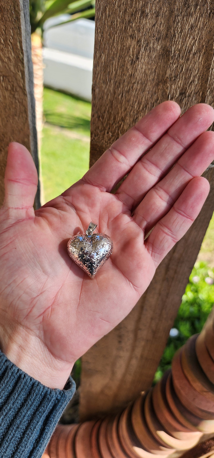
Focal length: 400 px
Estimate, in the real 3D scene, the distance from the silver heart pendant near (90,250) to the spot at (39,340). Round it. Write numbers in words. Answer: six centimetres
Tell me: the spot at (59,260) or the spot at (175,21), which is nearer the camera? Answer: the spot at (175,21)
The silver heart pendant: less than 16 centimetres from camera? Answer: no
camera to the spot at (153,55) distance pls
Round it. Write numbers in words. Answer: twenty-two centimetres
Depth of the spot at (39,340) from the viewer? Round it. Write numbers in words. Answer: twenty-four centimetres
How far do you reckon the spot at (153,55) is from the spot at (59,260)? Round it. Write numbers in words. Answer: thirteen centimetres
